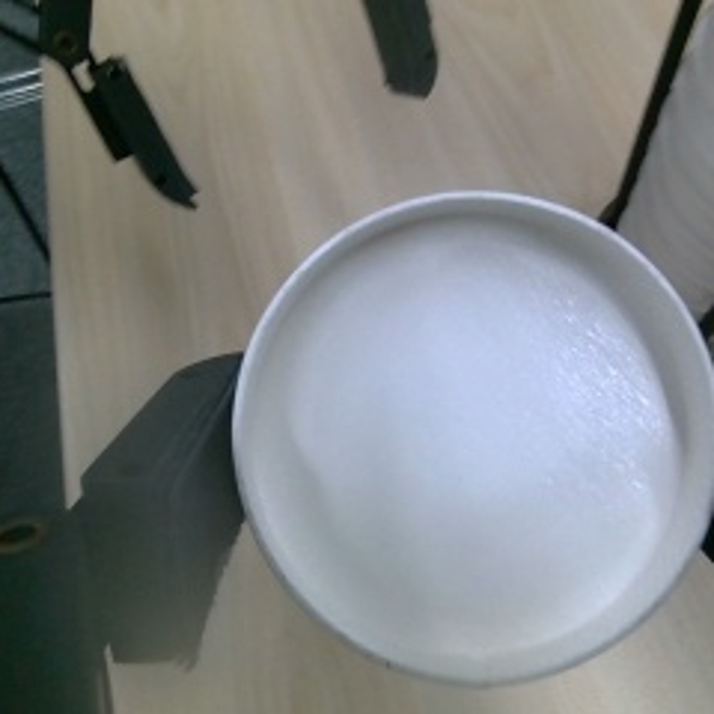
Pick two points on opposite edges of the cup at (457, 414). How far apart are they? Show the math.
Real span ≈ 6.1 cm
Edges: (306, 263), (651, 608)
Span in the image = √((651 - 306)² + (608 - 263)²) = 488 px
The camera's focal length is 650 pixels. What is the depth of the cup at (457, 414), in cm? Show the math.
Depth = focal length × real span / span in the image = 650 × 6.1 / 488 = 8.1 cm
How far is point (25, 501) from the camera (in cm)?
33.0
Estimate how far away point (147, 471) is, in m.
0.07
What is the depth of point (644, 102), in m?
0.31
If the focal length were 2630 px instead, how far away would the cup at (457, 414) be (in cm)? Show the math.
Depth = focal length × real span / span in the image = 2630 × 6.1 / 488 = 32.9 cm
